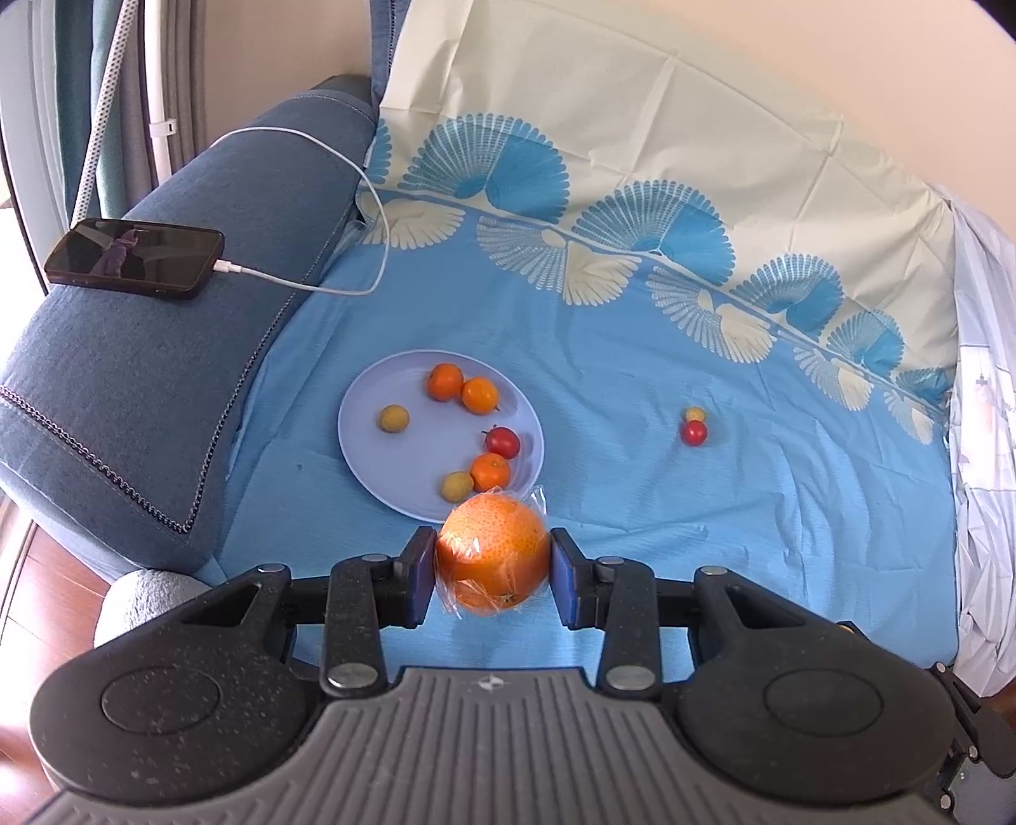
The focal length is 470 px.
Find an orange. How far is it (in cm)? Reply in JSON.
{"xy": [492, 554], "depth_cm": 12.9}
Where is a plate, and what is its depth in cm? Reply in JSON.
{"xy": [404, 468], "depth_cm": 41.4}
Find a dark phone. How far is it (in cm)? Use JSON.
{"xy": [125, 256], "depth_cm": 26.2}
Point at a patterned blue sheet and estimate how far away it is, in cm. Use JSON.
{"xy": [816, 488], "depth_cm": 53.7}
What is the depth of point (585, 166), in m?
0.62
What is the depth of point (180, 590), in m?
0.26
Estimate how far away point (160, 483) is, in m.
0.26
